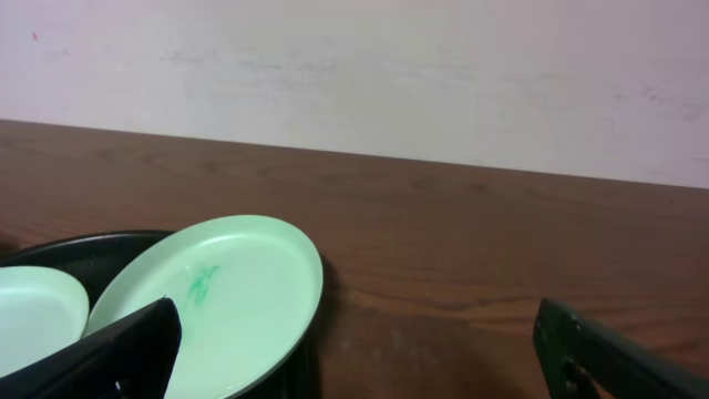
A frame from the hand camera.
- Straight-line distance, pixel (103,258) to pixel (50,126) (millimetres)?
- 507 millimeters
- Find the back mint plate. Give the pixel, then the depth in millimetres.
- (222,299), 296 millimeters
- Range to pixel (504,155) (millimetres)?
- 571 millimeters
